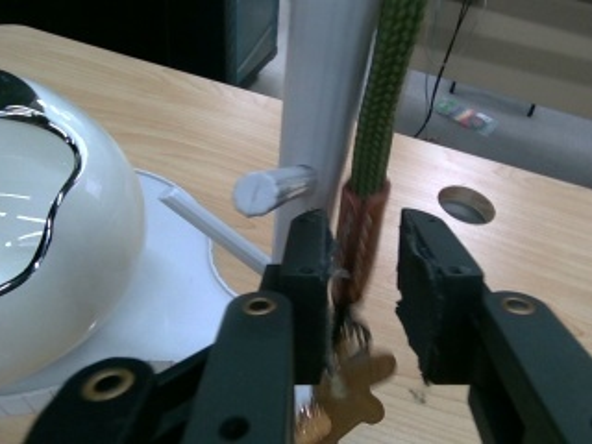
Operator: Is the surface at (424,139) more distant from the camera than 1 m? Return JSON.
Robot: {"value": true}
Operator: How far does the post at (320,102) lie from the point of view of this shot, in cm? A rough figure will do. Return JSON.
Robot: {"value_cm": 10}
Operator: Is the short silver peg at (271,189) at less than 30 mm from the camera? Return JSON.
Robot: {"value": false}
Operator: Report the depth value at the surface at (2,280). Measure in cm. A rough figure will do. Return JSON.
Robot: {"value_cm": 14}
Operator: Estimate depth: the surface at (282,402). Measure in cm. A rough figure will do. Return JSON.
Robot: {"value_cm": 5}
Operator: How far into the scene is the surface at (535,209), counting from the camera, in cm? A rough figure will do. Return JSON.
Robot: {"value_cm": 33}
